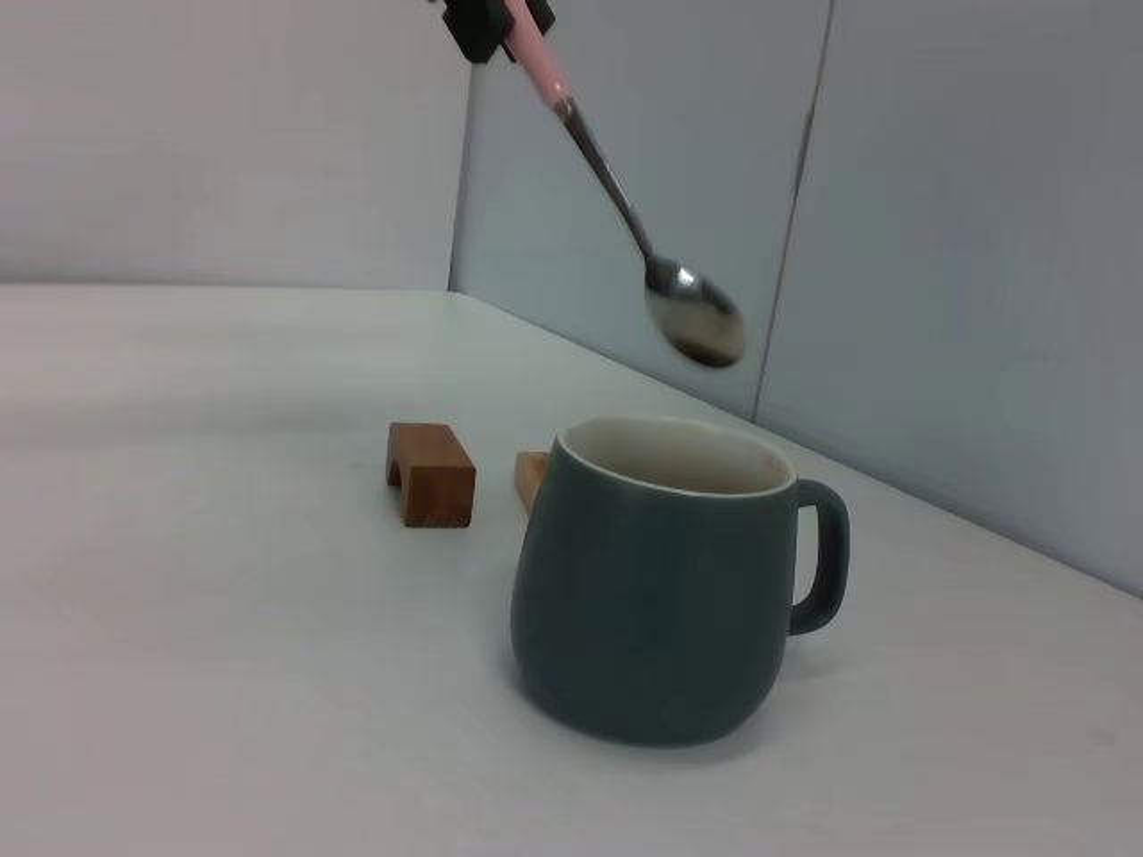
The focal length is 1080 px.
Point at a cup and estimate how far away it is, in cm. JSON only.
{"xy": [652, 615], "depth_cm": 32.5}
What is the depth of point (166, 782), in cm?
29.4
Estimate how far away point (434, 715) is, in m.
0.344
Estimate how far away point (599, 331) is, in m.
0.862
